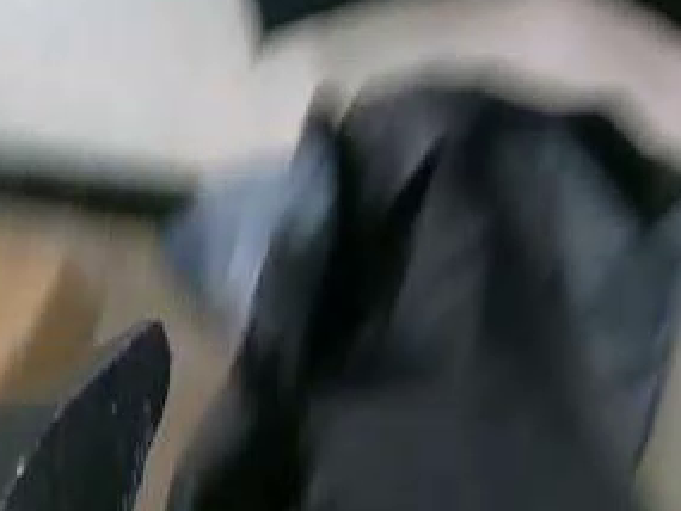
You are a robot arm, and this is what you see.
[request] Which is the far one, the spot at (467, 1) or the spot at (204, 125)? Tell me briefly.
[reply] The spot at (204, 125).
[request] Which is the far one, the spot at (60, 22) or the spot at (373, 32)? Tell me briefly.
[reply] The spot at (60, 22).
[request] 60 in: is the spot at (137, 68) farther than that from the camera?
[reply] no
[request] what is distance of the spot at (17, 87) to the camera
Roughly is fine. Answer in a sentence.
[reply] The camera is 27 in from the spot at (17, 87).
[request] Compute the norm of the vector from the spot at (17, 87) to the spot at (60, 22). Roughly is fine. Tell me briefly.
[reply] Around 3 in.
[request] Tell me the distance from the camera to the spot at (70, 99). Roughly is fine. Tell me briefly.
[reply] Maybe 26 in.
